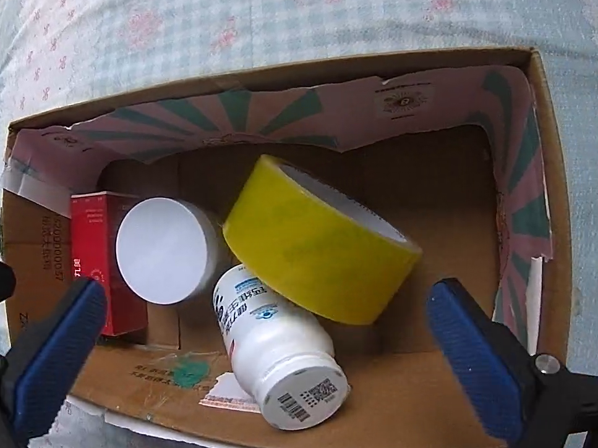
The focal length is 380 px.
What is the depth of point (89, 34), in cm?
34.3
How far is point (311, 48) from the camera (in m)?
0.254
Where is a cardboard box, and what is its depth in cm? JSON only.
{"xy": [97, 214], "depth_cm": 25.2}
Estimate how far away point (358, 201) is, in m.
0.227
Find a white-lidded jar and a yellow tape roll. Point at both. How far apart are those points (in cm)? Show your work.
White-lidded jar: at (279, 350), depth ≈ 14.9 cm
Yellow tape roll: at (334, 258), depth ≈ 15.3 cm
Offset in the image plane ≈ 4.6 cm
Depth offset = 15.3 - 14.9 = 0.4 cm
Straight-line distance = sqrt(offset in the image plane^2 + depth offset^2) = sqrt(4.6^2 + 0.4^2) = 4.6 cm
